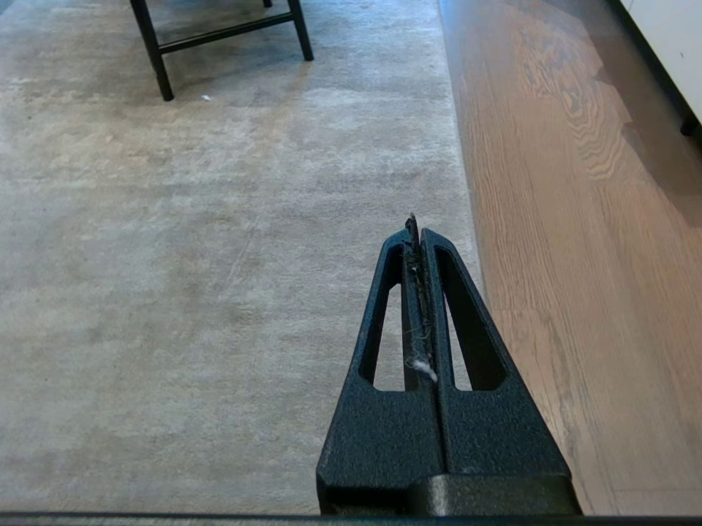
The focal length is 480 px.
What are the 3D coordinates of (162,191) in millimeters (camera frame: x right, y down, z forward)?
(-424, -160, 1090)

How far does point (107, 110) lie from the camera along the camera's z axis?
1.300 m

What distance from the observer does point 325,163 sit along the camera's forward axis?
3.626 ft

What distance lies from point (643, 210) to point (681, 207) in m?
0.082

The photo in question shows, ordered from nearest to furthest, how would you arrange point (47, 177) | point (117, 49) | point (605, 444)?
point (605, 444) → point (47, 177) → point (117, 49)

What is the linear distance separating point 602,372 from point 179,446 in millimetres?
696

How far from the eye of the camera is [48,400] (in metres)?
0.808

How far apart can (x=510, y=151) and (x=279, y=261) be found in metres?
0.593

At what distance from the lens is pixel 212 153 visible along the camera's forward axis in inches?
45.66

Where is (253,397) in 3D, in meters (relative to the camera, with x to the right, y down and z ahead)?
(-0.160, 0.224, 0.784)

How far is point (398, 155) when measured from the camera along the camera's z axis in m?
1.105

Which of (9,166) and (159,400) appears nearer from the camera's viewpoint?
(159,400)

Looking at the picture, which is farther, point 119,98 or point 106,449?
point 119,98

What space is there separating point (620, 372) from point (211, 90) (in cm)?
119.7

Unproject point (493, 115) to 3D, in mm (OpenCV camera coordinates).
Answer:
(358, -369, 1172)

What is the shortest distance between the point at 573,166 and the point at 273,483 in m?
0.896

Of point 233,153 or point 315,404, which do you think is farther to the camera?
point 233,153

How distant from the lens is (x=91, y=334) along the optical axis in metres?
0.877

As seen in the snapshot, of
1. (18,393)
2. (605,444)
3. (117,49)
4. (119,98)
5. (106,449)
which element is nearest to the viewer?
(605,444)

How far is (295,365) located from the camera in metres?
0.812

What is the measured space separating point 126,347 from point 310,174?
20.44 inches

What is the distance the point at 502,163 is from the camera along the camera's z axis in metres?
1.068

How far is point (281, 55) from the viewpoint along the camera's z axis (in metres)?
1.404
